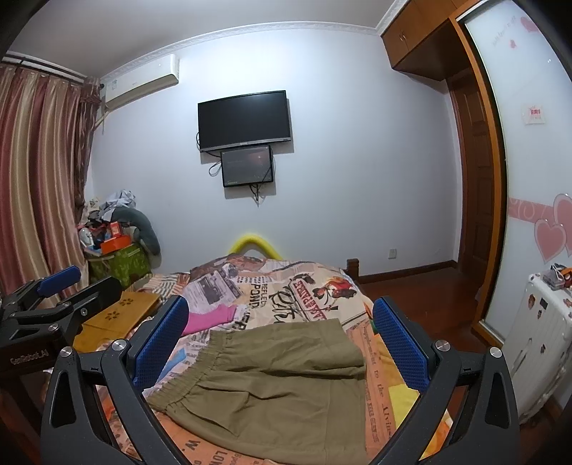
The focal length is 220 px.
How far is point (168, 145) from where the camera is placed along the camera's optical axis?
165.5 centimetres

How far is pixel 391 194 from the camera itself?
1773 millimetres

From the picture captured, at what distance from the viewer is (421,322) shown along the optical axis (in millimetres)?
1258

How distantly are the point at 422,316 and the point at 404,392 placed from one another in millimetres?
1291

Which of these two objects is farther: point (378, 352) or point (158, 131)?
point (158, 131)

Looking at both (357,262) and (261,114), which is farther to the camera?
(261,114)

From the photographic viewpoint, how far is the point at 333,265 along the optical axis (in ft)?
6.28

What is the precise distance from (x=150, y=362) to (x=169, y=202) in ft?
6.45

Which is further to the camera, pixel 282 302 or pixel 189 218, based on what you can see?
pixel 189 218

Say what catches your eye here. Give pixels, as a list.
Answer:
- white suitcase (536, 340)

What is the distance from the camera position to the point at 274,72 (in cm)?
151.3

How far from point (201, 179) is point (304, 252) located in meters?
1.08

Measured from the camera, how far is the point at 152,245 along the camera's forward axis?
1.75m

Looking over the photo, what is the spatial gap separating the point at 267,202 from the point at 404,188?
1.25 m

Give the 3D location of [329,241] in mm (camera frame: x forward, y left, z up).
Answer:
(1864, -434, -34)

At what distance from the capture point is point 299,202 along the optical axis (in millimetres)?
1784

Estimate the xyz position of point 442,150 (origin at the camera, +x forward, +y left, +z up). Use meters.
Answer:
(1.667, -1.671, 0.894)

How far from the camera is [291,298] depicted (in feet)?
2.65
